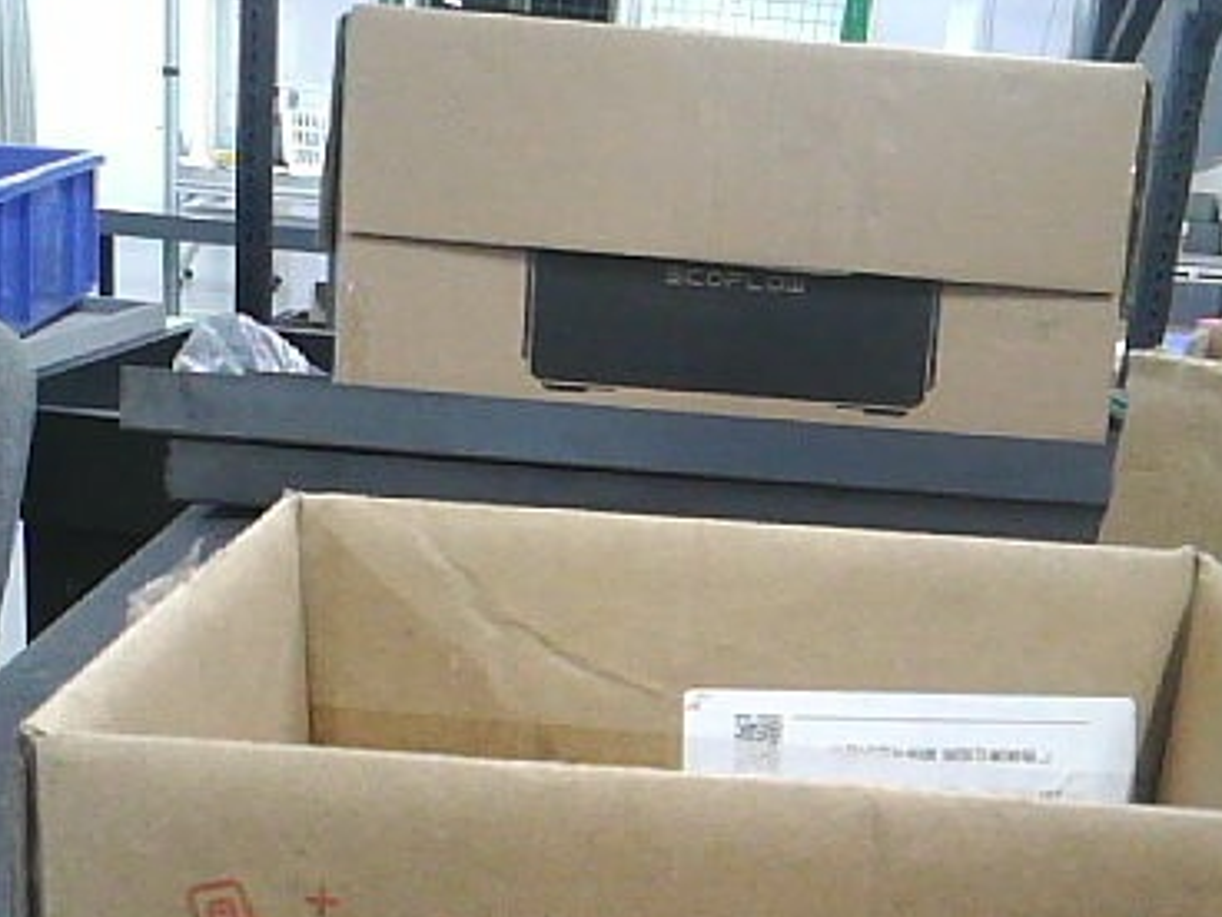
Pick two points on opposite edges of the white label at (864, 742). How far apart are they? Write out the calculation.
Real span ≈ 9.8 cm
Endpoints: (684, 737), (1132, 751)
Span in the image = √((1132 − 684)² + (751 − 737)²) = 448 px
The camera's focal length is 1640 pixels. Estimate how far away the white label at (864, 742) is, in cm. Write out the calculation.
Depth = focal length × real span / span in the image = 1640 × 9.8 / 448 = 35.9 cm
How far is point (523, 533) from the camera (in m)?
0.35
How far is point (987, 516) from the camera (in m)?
0.99
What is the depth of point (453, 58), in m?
0.93
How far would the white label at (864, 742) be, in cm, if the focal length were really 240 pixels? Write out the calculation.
Depth = focal length × real span / span in the image = 240 × 9.8 / 448 = 5.2 cm
